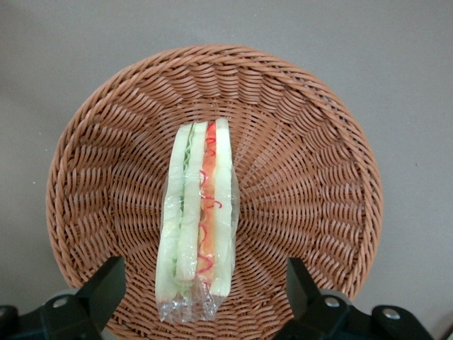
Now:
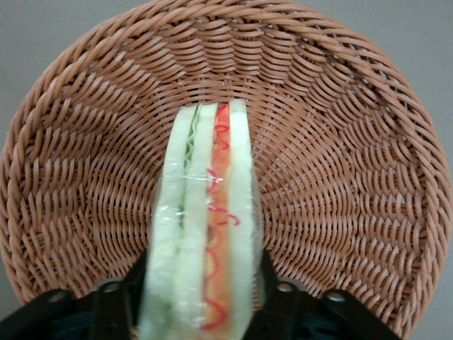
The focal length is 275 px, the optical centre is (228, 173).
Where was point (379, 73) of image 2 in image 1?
[322, 97]
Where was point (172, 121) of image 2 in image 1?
[174, 136]
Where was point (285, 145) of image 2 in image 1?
[261, 150]
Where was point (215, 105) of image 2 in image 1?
[206, 123]
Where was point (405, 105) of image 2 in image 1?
[343, 119]
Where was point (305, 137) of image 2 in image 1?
[276, 144]
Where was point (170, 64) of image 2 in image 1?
[171, 94]
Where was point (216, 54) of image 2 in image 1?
[205, 85]
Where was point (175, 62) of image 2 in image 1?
[175, 92]
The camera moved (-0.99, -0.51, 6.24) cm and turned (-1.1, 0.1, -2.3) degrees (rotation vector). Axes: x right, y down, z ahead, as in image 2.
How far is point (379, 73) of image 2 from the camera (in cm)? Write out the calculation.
In image 1: (322, 97)
Lens distortion: small
Corrected for the turn = (322, 97) rotated by (1.1, -0.1, 2.3) degrees = (325, 95)
Shift in x = 325 − 379 = -54 px
Pixels from centre = 325 − 228 = 97 px
Depth = (focal length × move right − pixels from centre × move ahead) ÷ shift = (275 × (-0.99) − 97 × 6.24) ÷ (-54) = (-272.25 − 605.28) ÷ (-54) = -877.53 ÷ (-54) = 16.3 cm
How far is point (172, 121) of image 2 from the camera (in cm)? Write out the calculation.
In image 1: (174, 136)
Lens distortion: small
Corrected for the turn = (174, 136) rotated by (1.1, -0.1, 2.3) degrees = (175, 128)
Shift in y = 128 − 121 = 7 px, too small to triangulate
Depth by eye ≈ 20.7 cm
